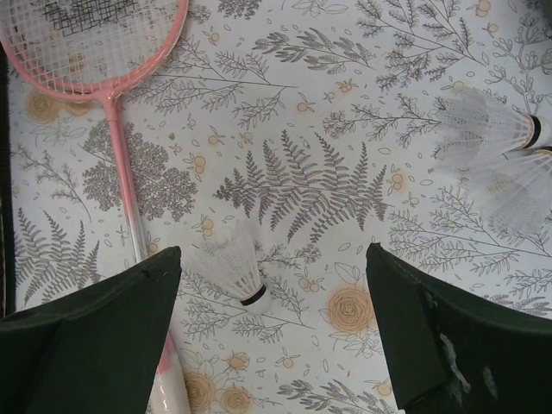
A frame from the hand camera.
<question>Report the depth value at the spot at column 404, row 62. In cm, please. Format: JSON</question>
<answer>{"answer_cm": 29.4}</answer>
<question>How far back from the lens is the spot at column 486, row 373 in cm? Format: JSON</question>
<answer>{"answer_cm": 6.4}</answer>
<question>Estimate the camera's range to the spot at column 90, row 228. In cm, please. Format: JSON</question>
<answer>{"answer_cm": 33.9}</answer>
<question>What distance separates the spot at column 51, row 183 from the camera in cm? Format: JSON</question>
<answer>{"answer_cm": 34.4}</answer>
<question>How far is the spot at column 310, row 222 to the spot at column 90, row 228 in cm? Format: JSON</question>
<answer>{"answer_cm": 22.1}</answer>
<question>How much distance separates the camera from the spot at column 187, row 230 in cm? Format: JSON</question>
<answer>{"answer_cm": 32.5}</answer>
